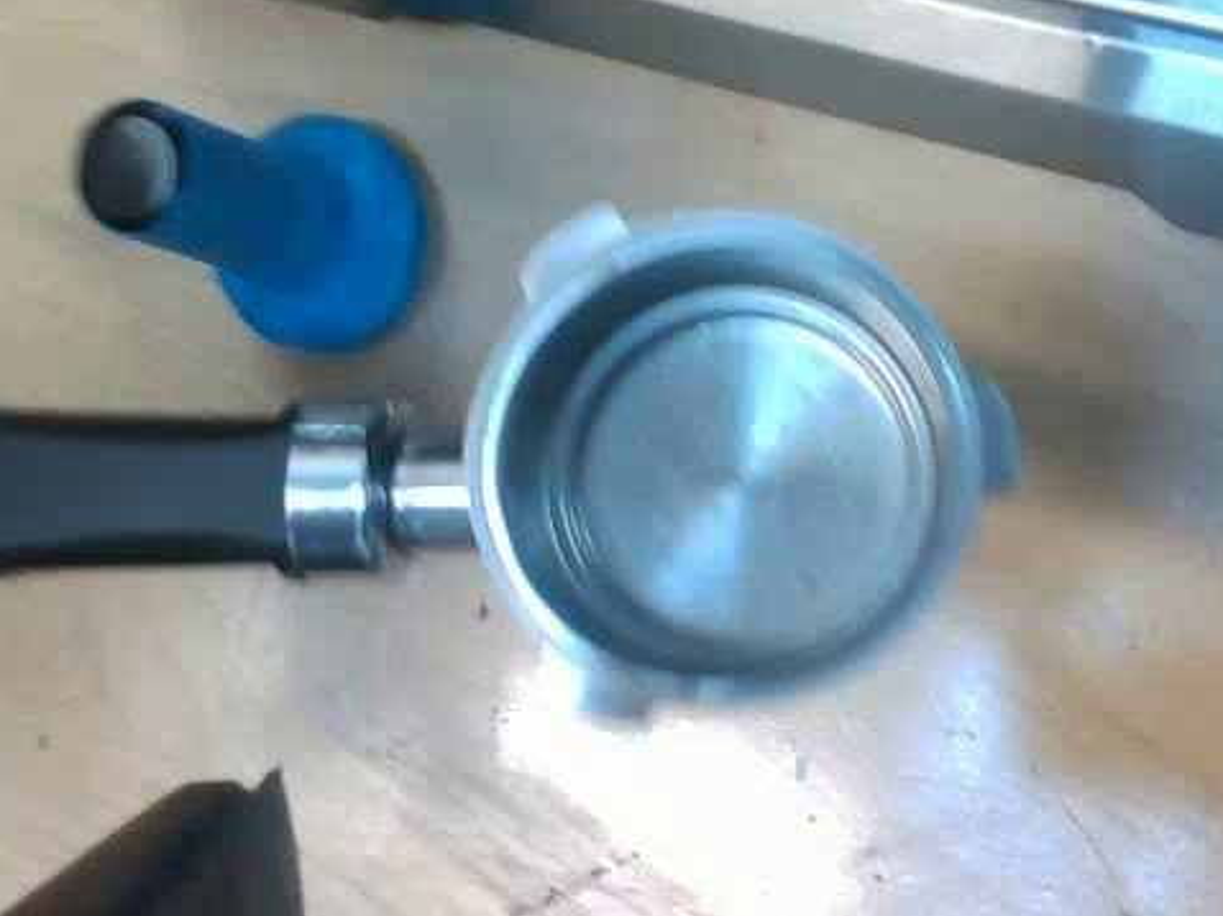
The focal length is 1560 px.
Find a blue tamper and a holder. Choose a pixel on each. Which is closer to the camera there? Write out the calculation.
Blue tamper: pixel (298, 226), depth: about 31.5 cm
Holder: pixel (720, 454), depth: about 21.6 cm
Comparison: 21.6 < 31.5
Answer: holder
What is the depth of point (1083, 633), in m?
0.30
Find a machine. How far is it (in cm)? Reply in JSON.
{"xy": [1052, 34], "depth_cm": 25.3}
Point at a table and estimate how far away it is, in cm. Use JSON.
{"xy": [1206, 620], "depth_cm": 29.9}
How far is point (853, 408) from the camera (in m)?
0.21
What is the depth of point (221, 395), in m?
0.36
